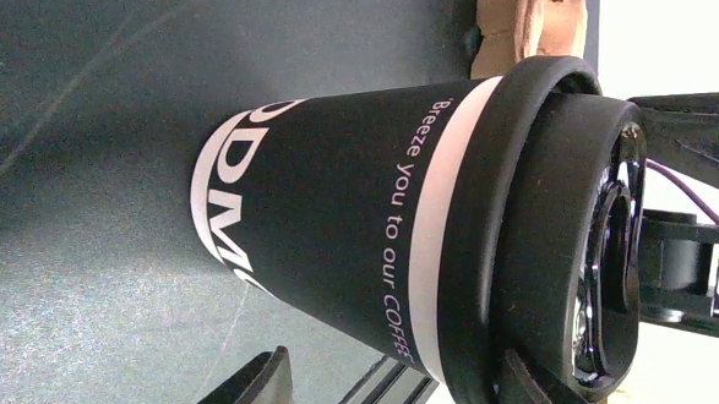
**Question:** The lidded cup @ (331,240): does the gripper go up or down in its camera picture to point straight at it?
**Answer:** up

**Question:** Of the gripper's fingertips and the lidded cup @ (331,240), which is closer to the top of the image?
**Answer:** the lidded cup @ (331,240)

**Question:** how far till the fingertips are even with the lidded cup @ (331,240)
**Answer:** 1.0 inches

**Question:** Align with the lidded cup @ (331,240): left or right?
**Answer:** left

